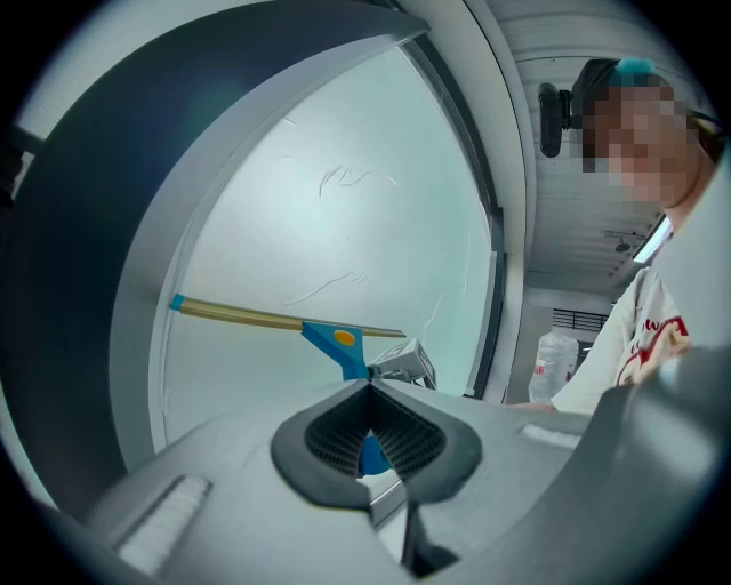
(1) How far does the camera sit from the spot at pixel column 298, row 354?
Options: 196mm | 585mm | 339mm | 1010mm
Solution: 196mm
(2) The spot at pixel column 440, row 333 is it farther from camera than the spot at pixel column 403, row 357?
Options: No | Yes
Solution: Yes
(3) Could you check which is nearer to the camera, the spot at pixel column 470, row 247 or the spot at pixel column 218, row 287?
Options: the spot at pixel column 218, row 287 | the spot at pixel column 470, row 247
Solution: the spot at pixel column 218, row 287
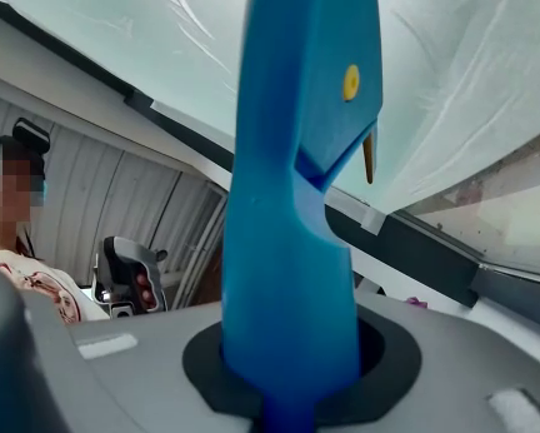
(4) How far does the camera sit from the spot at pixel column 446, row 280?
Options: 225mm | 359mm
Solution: 359mm
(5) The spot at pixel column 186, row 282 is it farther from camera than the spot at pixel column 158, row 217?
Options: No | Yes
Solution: Yes
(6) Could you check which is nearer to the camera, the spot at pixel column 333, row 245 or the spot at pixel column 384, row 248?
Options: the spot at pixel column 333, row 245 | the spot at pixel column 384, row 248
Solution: the spot at pixel column 333, row 245
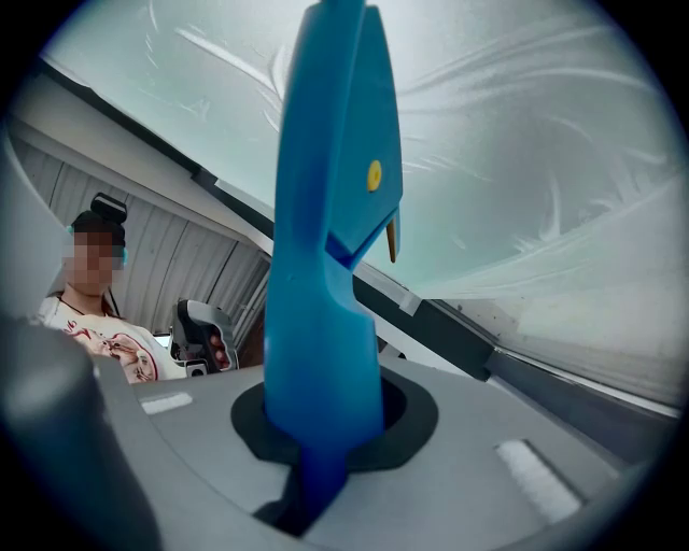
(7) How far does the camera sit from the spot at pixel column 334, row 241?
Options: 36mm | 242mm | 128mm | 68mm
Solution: 68mm
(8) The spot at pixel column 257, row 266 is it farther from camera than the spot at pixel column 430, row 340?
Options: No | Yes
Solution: Yes
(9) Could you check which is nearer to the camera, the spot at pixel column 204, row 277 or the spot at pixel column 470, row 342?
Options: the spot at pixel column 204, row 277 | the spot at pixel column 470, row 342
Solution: the spot at pixel column 470, row 342
